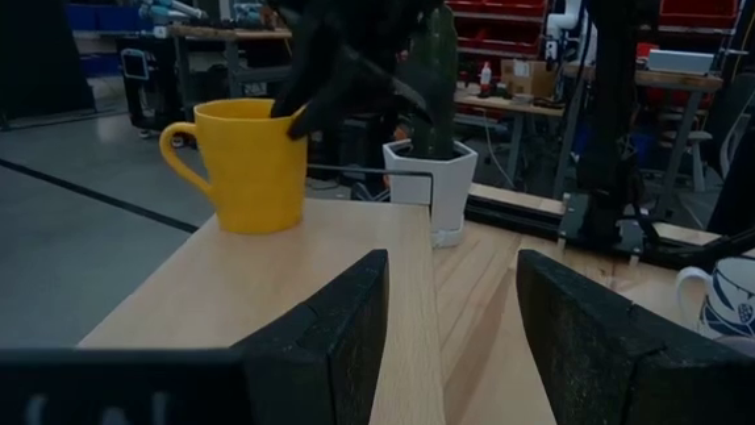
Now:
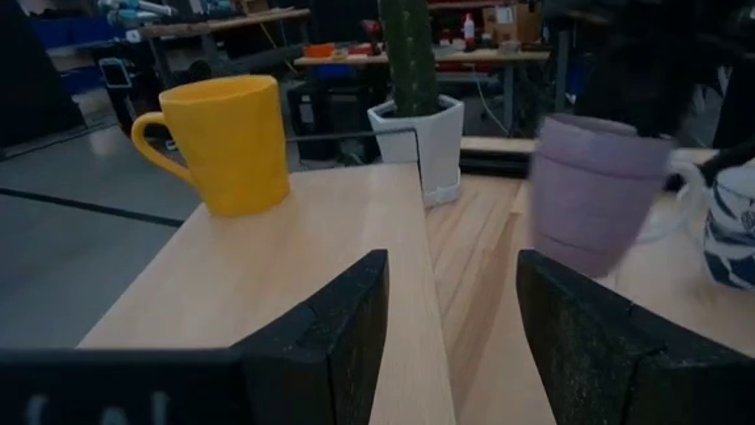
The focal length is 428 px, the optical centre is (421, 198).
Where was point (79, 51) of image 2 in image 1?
[103, 38]
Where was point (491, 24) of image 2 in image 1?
[507, 75]
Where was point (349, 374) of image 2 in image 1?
on the gripper
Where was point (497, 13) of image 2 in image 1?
[515, 66]
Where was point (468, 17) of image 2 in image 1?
[487, 65]
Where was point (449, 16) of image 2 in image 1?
[467, 60]
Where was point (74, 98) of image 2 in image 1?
[89, 80]
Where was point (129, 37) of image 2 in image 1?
[156, 32]
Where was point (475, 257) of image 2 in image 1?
[470, 306]
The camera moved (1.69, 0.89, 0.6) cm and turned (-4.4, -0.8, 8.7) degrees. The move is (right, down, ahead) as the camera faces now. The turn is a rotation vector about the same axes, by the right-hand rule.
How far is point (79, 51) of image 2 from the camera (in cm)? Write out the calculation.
In image 1: (103, 38)
Lens distortion: small
Without the rotation = (103, 38) rotated by (4.4, 0.8, -8.7) degrees = (80, 53)
Shift in y = 53 - 51 = 2 px, too small to triangulate
Estimated depth ≈ 382.1 cm
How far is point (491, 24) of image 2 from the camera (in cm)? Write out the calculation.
In image 1: (507, 75)
Lens distortion: small
Without the rotation = (507, 75) rotated by (4.4, 0.8, -8.7) degrees = (493, 26)
Shift in x = 493 - 491 = 2 px, too small to triangulate
Estimated depth ≈ 286.9 cm
